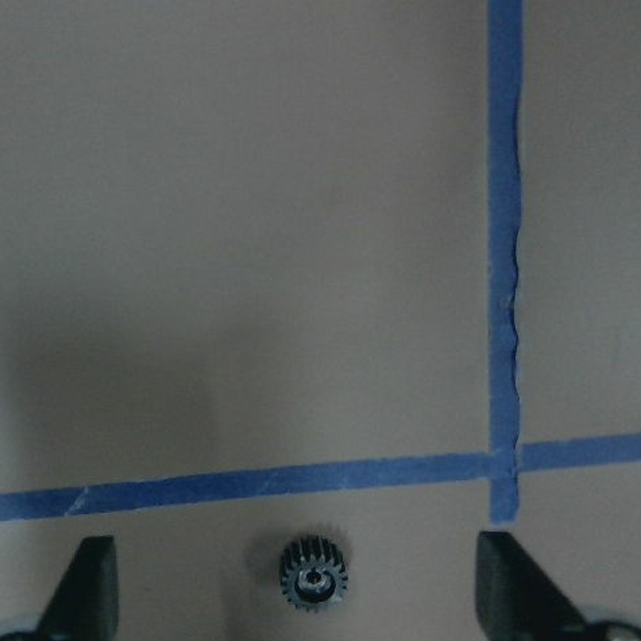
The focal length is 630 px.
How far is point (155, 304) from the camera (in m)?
0.19
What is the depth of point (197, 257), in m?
0.19
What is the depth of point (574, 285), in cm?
19.1
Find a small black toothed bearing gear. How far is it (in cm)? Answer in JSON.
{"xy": [313, 576], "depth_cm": 20.8}
